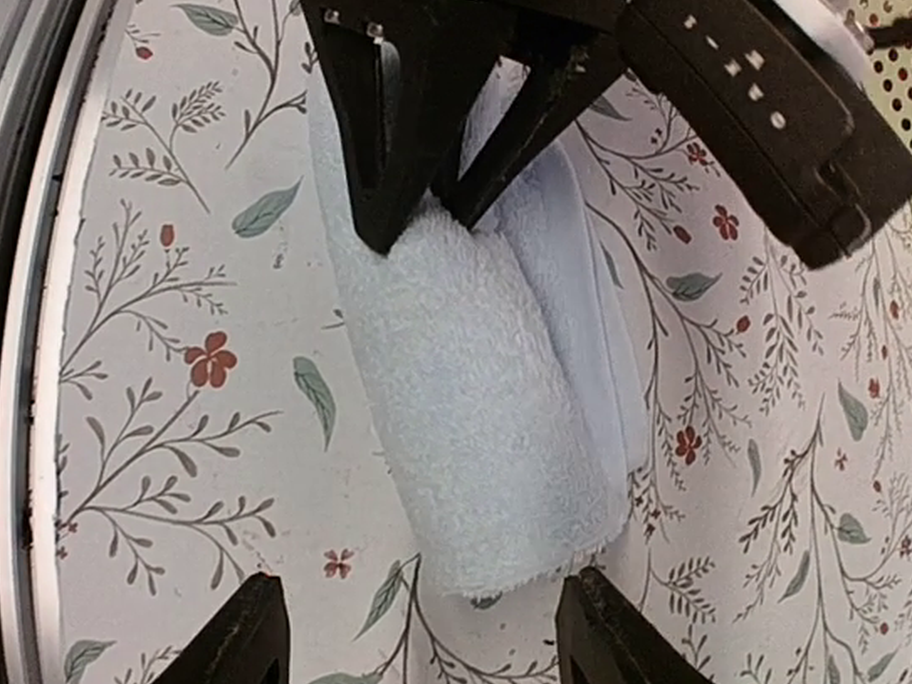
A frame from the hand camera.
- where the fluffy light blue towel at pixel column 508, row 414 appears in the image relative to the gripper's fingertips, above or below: above
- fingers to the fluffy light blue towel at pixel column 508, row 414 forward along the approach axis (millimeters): 53
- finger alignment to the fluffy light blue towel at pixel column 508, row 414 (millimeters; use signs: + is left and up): [-22, 2]
